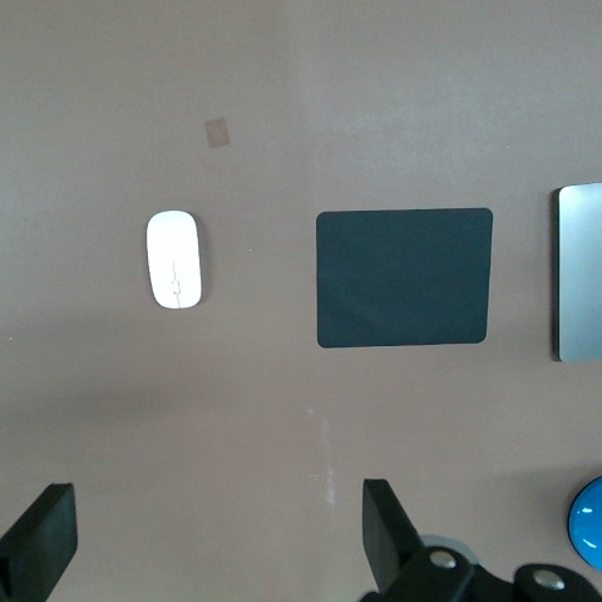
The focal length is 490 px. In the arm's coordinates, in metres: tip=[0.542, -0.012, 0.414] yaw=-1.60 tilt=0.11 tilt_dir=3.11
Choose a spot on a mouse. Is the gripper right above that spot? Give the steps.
Mouse: at (174, 260)
Where the gripper would land: (243, 290)
Gap right in the image: about -0.079 m
Gap up in the image: about 0.038 m
Image right, in the arm's axes = (cos(yaw), sin(yaw)) = (cos(-1.60), sin(-1.60)) = (-0.029, -1.000)
Image up, in the arm's axes = (-sin(yaw), cos(yaw)) = (1.000, -0.029)
Move = gap right * image right + gap up * image up = -0.079 * (-0.029, -1.000) + 0.038 * (1.000, -0.029) = (0.040, 0.078) m
New position = tip + move = (0.542, -0.012) + (0.040, 0.078) = (0.582, 0.066) m
Distance to move = sqrt(0.040^2 + 0.078^2) = 0.088 m
Lined up (within 0.02 m)? 0.088 >= 0.02, so no
